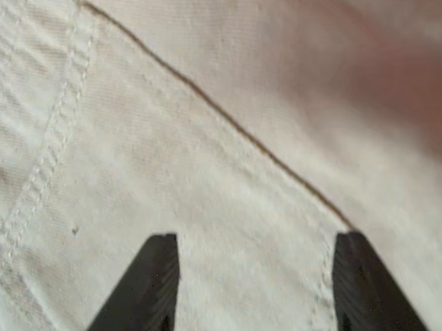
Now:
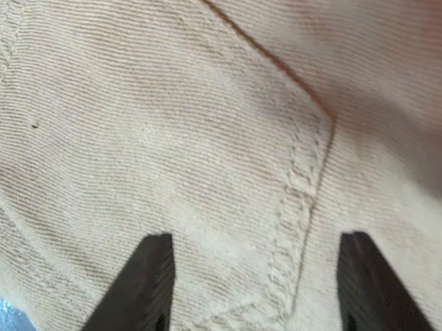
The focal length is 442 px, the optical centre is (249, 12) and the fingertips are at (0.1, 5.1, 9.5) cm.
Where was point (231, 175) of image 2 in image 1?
[265, 284]
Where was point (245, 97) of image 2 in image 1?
[279, 216]
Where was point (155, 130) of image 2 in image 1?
[193, 242]
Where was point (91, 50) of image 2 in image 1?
[133, 168]
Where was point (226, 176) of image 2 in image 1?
[261, 285]
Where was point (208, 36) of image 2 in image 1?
[247, 163]
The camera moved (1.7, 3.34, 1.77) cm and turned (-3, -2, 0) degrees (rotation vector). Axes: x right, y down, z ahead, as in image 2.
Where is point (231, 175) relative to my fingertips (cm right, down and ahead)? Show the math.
Match in image 1: (265, 284)
Lens distortion: small, but non-square pixels can throw off triangulation
Depth ≈ 13.5 cm
Right of the camera ≈ -0.5 cm
Down from the camera ≈ 4.6 cm
Offset = (right, down, depth) - fingertips = (-0.5, 4.6, 13.5) - (0.1, 5.1, 9.5) = (-0.6, -0.5, 4.0) cm
If I closed now, would that point be between the fingertips? no
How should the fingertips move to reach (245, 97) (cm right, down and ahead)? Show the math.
Match in image 1: (279, 216)
Lens distortion: small, but non-square pixels can throw off triangulation
Depth ≈ 12.8 cm
Right of the camera ≈ -0.1 cm
Down from the camera ≈ 2.3 cm
Offset = (right, down, depth) - fingertips = (-0.1, 2.3, 12.8) - (0.1, 5.1, 9.5) = (-0.2, -2.8, 3.3) cm
If I closed now, would that point be between the fingertips? no
